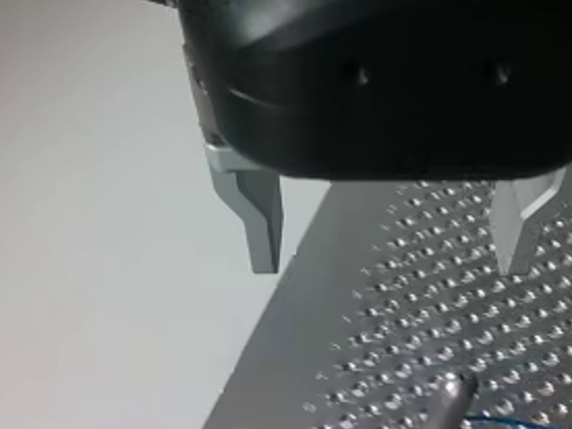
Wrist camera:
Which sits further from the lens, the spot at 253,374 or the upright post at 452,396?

The spot at 253,374 lies farther out.

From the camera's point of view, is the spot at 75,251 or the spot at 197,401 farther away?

The spot at 75,251.

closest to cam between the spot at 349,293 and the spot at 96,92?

That's the spot at 349,293.

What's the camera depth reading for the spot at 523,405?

It's 0.347 meters away.

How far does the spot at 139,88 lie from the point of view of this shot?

Somewhere near 0.568 meters.

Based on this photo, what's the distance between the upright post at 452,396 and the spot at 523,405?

About 0.185 meters.

